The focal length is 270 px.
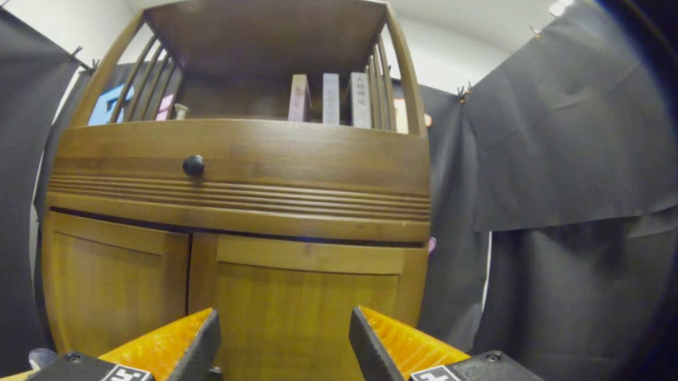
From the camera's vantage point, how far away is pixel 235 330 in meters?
0.24

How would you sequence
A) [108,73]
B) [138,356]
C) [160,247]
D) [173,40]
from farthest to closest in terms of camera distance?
1. [173,40]
2. [108,73]
3. [160,247]
4. [138,356]

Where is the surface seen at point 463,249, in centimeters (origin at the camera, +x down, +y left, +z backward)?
(24.5, -49.3, -93.2)

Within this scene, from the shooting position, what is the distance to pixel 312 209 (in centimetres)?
27.9

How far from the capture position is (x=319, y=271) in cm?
27.1

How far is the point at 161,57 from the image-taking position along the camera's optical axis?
568 millimetres

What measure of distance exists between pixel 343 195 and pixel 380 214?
0.05 m

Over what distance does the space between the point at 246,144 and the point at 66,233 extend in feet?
0.98

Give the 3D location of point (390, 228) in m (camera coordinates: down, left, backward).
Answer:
(0.046, -0.058, -0.287)

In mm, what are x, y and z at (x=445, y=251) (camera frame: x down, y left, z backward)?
(247, -412, -924)

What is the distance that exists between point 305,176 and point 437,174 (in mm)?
828

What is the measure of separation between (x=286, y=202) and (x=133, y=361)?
227 mm

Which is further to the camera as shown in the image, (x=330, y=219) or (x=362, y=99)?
(x=362, y=99)

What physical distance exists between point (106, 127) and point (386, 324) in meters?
0.43

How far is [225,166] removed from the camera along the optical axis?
0.28 m

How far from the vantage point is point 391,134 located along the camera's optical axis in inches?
12.95

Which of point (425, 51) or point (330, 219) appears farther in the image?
point (425, 51)

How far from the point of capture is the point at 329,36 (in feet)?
1.94

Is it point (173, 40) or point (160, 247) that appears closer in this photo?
point (160, 247)

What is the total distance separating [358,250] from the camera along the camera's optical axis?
0.28m

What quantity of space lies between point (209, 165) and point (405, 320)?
30.9 centimetres

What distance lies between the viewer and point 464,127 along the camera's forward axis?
43.39 inches

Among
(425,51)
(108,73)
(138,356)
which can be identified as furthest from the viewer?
(425,51)
